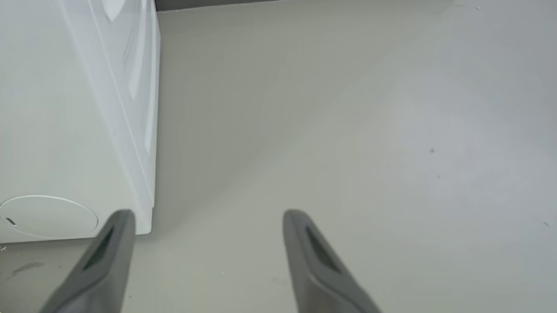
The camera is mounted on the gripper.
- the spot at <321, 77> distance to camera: 75.1 centimeters
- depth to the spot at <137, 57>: 49.7 centimeters
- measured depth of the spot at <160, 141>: 61.6 centimeters
